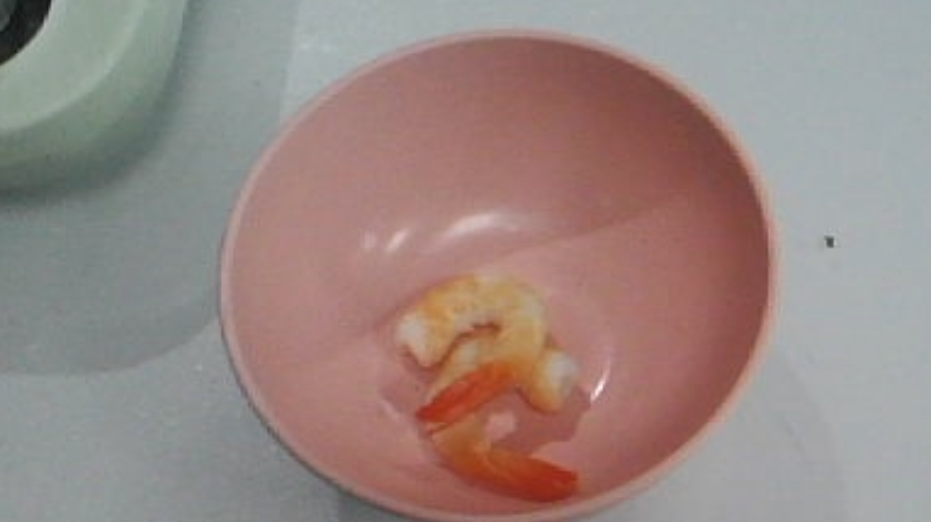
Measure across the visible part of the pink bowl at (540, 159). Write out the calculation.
Physical size ≈ 13.2 cm
Edge pixels: (222, 280), (771, 280)
Size in the image = 771 - 222 = 549 px
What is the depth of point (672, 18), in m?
0.39
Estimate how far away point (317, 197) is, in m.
0.31
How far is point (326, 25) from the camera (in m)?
0.39
